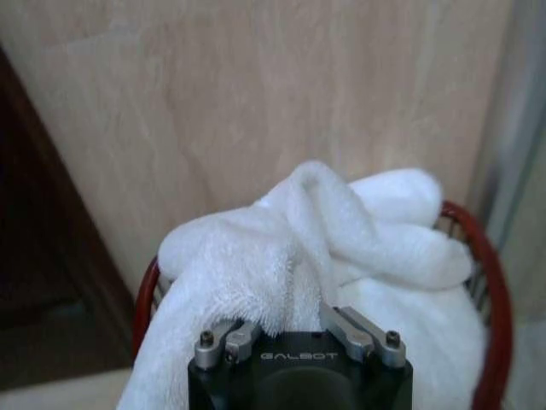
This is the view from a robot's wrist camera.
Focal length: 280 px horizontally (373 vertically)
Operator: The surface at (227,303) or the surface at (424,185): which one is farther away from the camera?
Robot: surface at (424,185)
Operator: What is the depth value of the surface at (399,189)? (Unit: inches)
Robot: 12.4
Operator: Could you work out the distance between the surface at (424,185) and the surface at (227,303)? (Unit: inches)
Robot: 10.2
